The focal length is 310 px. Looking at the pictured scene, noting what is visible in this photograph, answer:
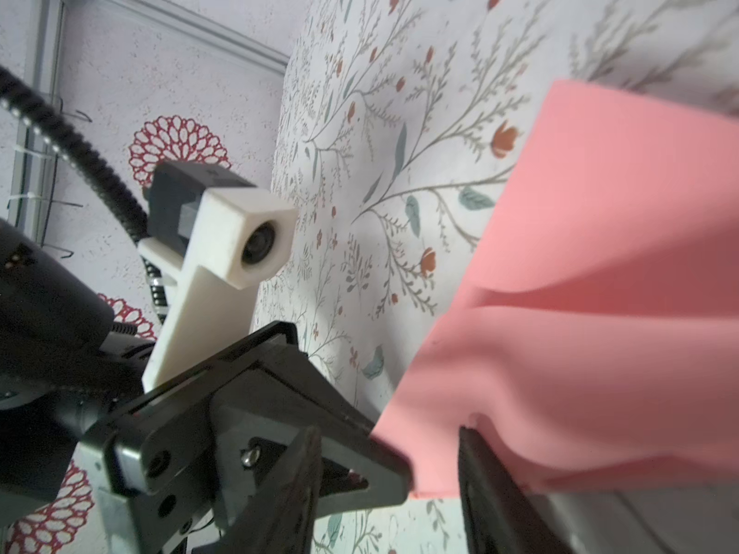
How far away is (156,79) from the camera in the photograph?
0.609 m

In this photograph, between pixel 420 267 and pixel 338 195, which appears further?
pixel 338 195

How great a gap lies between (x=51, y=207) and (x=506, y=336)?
0.715 meters

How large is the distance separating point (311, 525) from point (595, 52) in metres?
0.141

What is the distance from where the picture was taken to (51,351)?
146 mm

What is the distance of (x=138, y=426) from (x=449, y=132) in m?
0.153

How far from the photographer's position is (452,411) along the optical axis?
0.101 meters

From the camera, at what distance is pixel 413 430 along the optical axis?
4.51 inches

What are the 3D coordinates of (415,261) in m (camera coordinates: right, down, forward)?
(0.022, -0.007, 0.143)

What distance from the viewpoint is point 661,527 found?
0.057 meters

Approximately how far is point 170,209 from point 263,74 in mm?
697

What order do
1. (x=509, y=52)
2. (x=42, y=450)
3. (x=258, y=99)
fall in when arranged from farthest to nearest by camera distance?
(x=258, y=99) > (x=42, y=450) > (x=509, y=52)

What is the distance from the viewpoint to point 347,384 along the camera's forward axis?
0.653ft

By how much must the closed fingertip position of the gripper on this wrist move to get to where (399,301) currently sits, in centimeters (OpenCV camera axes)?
(1.0, -3.7, 5.7)

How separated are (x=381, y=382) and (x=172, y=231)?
111 millimetres

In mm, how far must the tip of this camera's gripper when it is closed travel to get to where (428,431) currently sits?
22

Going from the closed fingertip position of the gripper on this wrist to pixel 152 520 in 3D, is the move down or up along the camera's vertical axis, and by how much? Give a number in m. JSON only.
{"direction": "down", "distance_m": 0.033}

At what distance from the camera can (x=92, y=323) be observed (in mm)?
163

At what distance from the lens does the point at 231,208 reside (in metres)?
0.108

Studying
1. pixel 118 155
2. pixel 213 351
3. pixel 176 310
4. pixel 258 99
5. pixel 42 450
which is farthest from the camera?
pixel 258 99

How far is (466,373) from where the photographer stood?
93 millimetres

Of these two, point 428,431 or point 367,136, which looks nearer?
point 428,431

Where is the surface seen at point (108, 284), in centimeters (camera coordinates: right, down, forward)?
(-48.3, 1.3, 61.3)

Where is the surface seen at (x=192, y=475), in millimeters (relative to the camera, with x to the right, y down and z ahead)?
(-70, 74, 130)

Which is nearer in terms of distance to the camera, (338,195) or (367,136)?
(367,136)

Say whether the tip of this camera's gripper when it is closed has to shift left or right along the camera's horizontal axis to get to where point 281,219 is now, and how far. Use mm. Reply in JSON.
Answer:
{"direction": "left", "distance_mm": 39}

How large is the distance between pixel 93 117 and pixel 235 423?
70.1 centimetres
